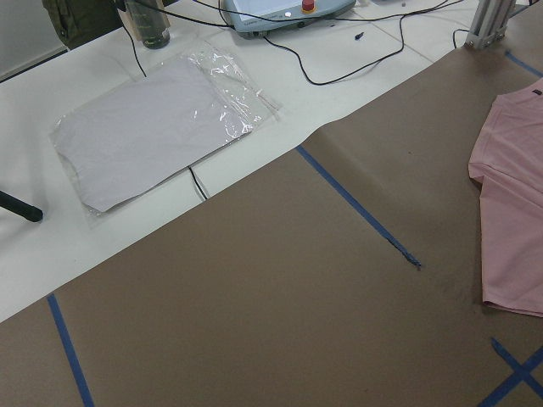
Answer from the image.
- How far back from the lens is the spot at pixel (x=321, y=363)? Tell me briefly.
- 0.436m.
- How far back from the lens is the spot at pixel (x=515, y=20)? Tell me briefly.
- 0.720m.
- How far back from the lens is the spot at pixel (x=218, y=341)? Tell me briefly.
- 0.460m.
